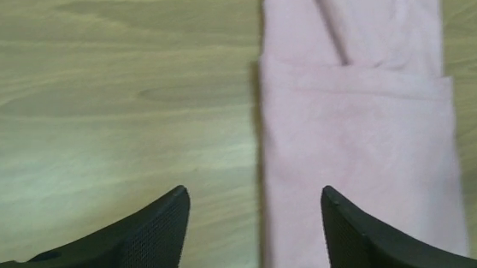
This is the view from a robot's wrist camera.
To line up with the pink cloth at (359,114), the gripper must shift right.
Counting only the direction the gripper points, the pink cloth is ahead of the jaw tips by 17.6 centimeters.
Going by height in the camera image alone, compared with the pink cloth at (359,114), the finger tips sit lower.
